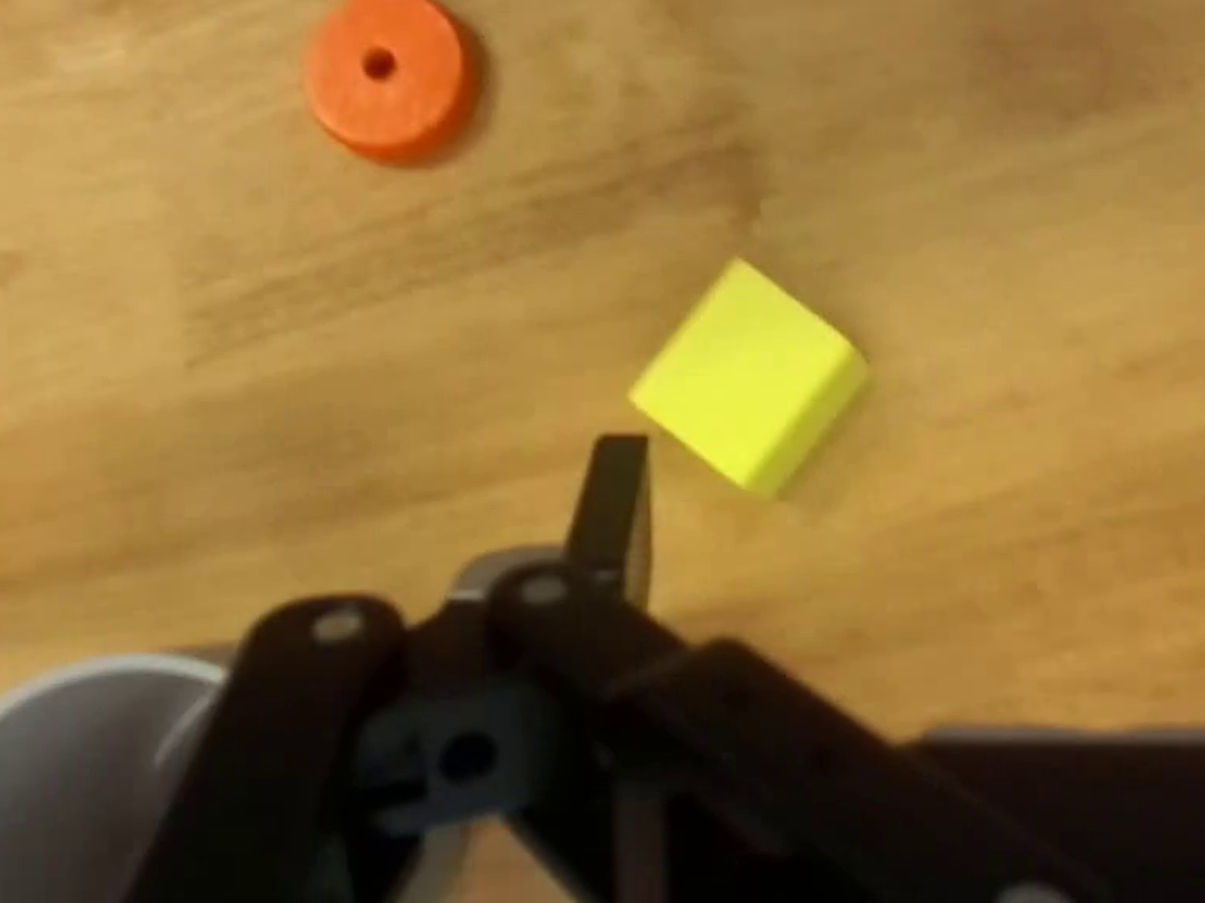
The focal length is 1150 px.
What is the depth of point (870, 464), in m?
0.238
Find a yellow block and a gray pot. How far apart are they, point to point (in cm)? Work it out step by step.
Yellow block: pixel (750, 378), depth ≈ 21.3 cm
Gray pot: pixel (30, 761), depth ≈ 20.3 cm
Difference across the image ≈ 14.4 cm
Depth difference = 21.3 - 20.3 = 1.0 cm
Total distance = sqrt(difference across the image^2 + depth difference^2) = sqrt(14.4^2 + 1.0^2) = 14.4 cm
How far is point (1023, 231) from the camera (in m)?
0.240
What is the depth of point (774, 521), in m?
0.239
